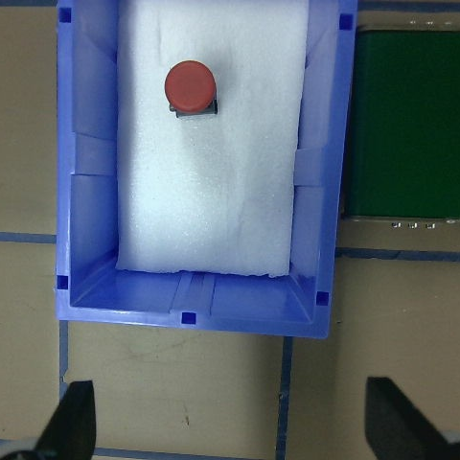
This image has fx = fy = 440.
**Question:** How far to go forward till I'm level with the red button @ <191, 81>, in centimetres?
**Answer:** 18.9

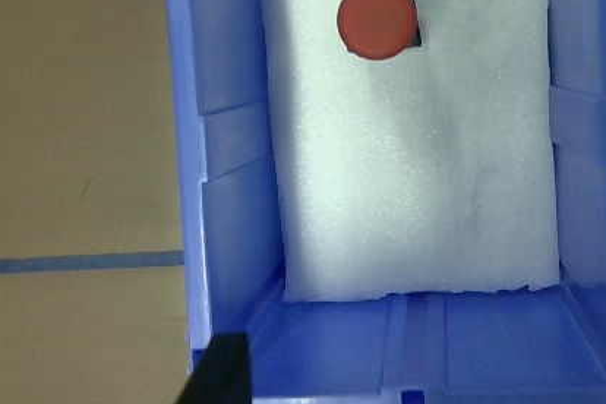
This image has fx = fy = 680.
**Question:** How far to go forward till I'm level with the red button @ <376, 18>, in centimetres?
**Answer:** 17.5

